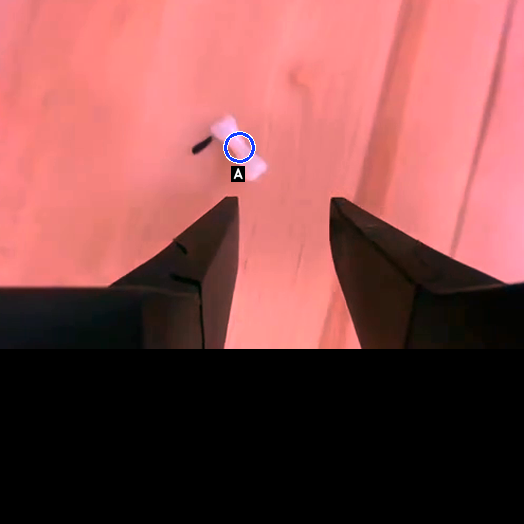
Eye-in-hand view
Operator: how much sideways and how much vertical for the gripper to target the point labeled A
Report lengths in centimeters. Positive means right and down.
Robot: [-1.8, -1.5]
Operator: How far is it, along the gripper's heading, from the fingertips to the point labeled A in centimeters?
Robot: 2.4
